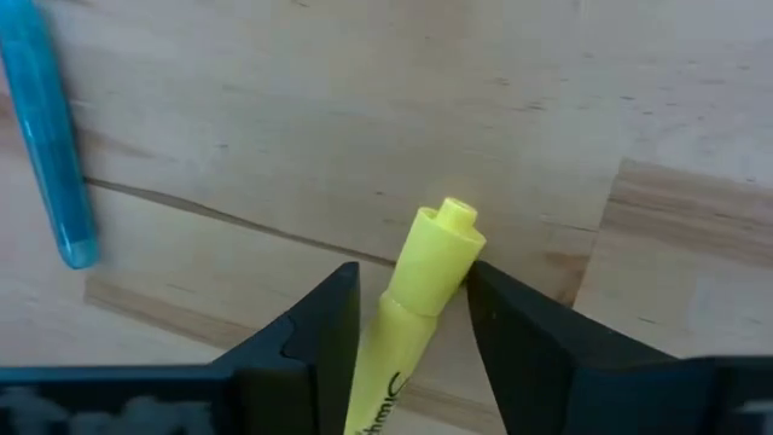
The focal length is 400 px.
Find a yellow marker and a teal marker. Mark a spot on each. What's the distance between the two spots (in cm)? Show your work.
Yellow marker: at (425, 280), depth ≈ 10.1 cm
Teal marker: at (48, 133), depth ≈ 12.0 cm
Offset in the image plane ≈ 12.2 cm
Depth offset = 12.0 − 10.1 = 1.9 cm
Distance = √(offset in the image plane² + depth offset²) = √(12.2² + 1.9²) = 12.3 cm
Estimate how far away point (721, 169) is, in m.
0.093
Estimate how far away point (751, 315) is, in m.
0.097
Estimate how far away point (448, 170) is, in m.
0.106
